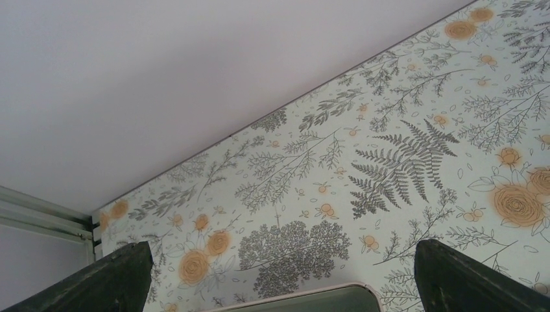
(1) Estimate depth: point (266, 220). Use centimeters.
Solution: Around 34.7 centimeters.
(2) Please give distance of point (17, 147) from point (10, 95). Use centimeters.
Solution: I get 7.4 centimeters.
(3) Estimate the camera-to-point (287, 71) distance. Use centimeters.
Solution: I'd estimate 39.1 centimeters.
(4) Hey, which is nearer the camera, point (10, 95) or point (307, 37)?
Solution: Point (10, 95), I think.
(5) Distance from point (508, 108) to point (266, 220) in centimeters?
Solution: It comes to 32.2 centimeters.
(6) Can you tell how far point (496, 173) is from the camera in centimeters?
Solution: I'd say 30.4 centimeters.
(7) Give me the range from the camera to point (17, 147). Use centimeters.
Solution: I'd say 31.6 centimeters.
